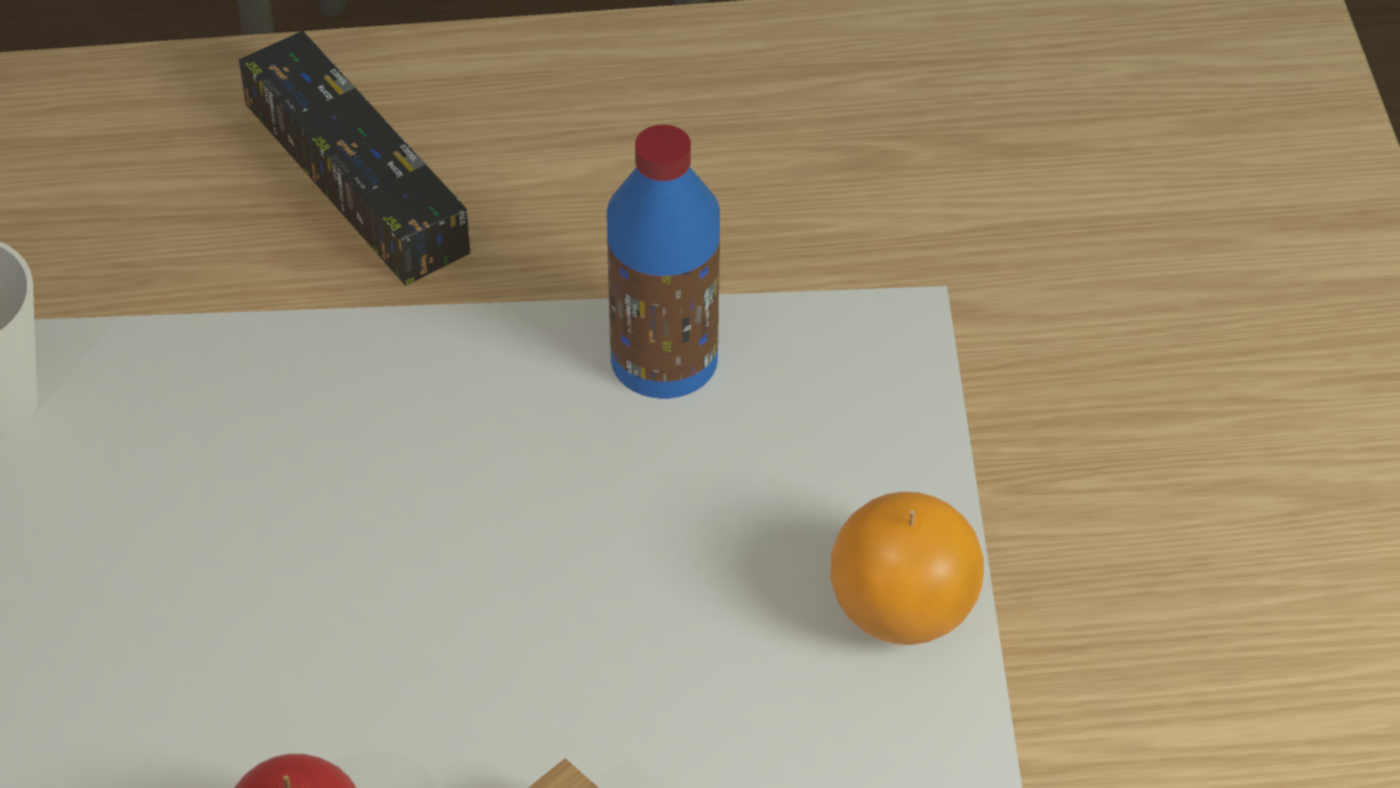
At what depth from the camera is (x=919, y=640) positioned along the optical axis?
1.512 m

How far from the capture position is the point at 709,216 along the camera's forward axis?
61.79 inches

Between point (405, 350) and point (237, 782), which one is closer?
point (237, 782)

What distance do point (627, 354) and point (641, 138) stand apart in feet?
0.479

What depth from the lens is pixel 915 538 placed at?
1.494 meters

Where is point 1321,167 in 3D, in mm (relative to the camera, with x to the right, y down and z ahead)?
(382, -139, 1778)

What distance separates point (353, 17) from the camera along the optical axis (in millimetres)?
3021

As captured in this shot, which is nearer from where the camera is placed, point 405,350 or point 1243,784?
point 1243,784

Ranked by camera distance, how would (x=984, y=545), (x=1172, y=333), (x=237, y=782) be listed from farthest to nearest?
1. (x=1172, y=333)
2. (x=984, y=545)
3. (x=237, y=782)

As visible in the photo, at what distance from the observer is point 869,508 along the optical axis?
1515 millimetres

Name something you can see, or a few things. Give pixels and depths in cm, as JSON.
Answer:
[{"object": "bottle", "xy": [663, 270], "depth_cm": 157.1}]

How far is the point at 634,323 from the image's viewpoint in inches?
63.40

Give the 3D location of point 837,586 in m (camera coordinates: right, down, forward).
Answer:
(0.072, 0.101, 1.514)

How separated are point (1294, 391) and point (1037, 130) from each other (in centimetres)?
25.0

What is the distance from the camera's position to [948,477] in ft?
5.302

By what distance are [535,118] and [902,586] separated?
1.520ft

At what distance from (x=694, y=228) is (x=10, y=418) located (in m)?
0.399

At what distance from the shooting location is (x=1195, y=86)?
1.825m
